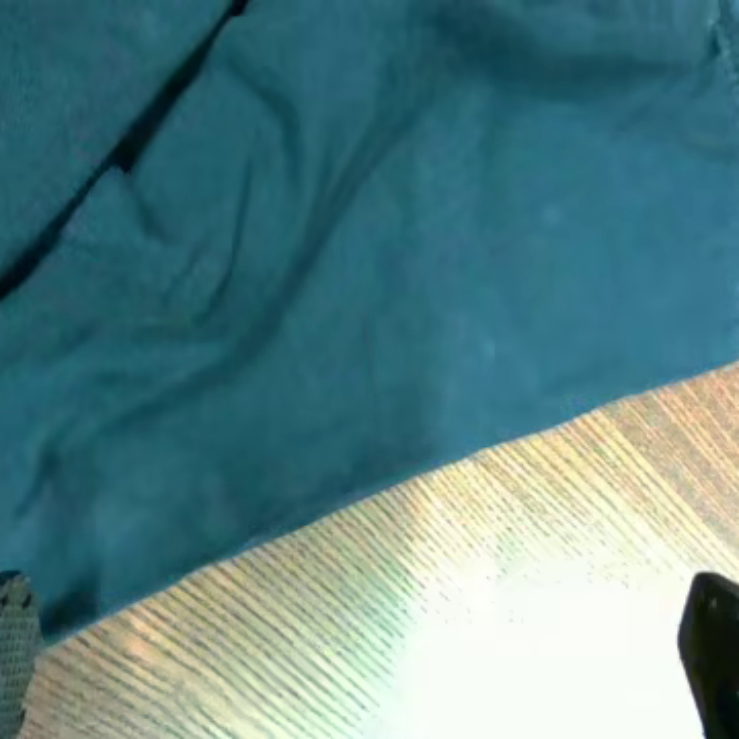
Give the fingertip-relative position of the navy garment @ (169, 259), gripper frame. Give it in cm.
3.2 cm left, 4.0 cm up, 3.8 cm forward
